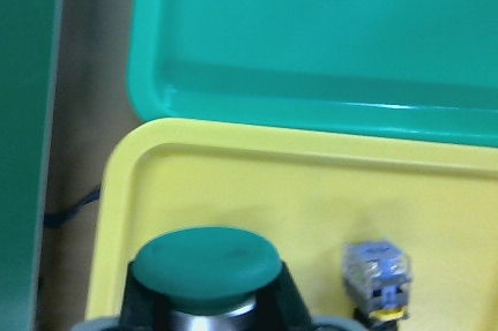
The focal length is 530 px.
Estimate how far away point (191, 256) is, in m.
0.15
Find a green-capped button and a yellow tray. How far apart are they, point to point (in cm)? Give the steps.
Green-capped button: pixel (205, 268), depth ~ 14.0 cm
Yellow tray: pixel (312, 192), depth ~ 34.2 cm
Offset in the image plane ~ 8.3 cm
Depth offset = 34.2 - 14.0 = 20.2 cm
Straight-line distance = sqrt(offset in the image plane**2 + depth offset**2) = sqrt(8.3**2 + 20.2**2) = 21.8 cm
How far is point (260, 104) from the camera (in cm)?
32.8
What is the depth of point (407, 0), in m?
0.33
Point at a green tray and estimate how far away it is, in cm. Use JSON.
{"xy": [410, 45], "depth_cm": 33.9}
